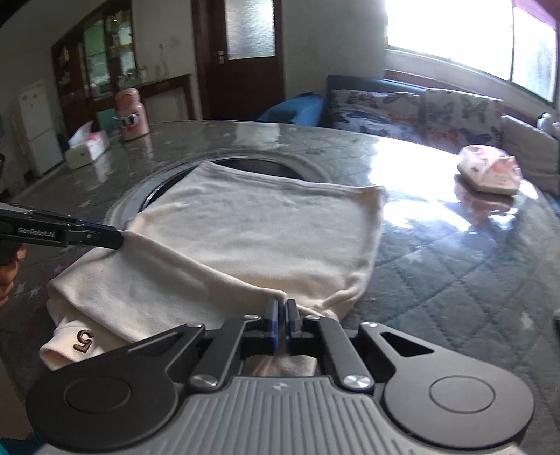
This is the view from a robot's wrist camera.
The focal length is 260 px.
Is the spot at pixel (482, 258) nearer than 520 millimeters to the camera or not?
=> yes
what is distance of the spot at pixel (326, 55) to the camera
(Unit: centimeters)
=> It's roughly 154.0 centimeters from the lens.
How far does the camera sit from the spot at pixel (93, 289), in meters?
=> The camera is 0.188 meters from the spot at pixel (93, 289).
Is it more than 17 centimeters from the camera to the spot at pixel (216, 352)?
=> no
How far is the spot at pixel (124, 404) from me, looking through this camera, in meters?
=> Approximately 0.041 meters.
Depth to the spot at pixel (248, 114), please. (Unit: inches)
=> 87.4 inches or so.
